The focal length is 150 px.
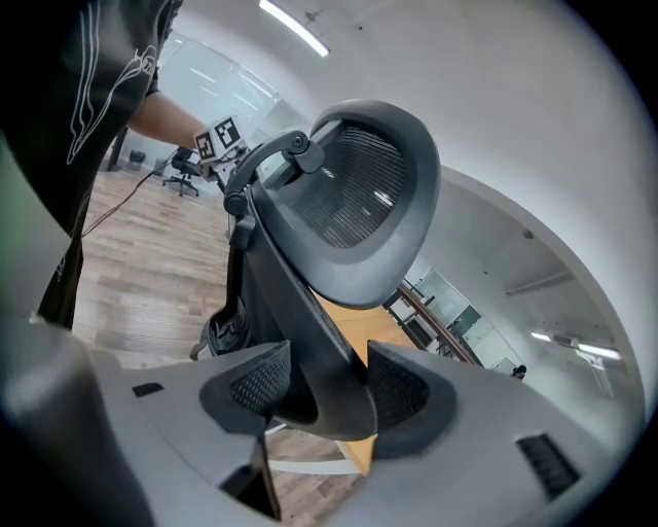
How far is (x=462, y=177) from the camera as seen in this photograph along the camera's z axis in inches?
42.22

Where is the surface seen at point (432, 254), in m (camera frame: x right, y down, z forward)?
(4.027, -0.410, 5.406)

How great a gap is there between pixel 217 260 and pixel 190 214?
100.1 centimetres

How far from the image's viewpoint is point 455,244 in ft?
13.126

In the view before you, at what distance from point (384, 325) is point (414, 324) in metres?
6.000

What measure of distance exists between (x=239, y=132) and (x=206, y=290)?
4.402ft

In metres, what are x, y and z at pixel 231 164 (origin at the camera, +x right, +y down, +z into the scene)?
(-0.214, -0.223, 0.273)

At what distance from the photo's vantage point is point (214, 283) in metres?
1.247

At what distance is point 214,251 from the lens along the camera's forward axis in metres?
1.555

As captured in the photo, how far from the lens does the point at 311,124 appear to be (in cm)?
263.6

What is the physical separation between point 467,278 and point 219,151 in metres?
6.525

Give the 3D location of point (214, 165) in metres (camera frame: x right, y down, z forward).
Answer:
(-0.234, -0.204, 0.241)

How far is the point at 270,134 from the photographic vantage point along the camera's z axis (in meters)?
2.584

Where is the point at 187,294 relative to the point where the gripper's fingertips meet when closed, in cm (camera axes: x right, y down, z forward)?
(-111.1, 18.1, 85.8)

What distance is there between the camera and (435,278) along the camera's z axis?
20.222 ft

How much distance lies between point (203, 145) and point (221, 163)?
53 millimetres

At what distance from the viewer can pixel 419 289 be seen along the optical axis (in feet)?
21.002

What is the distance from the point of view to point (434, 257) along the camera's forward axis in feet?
17.818

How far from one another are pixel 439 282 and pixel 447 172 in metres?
6.307
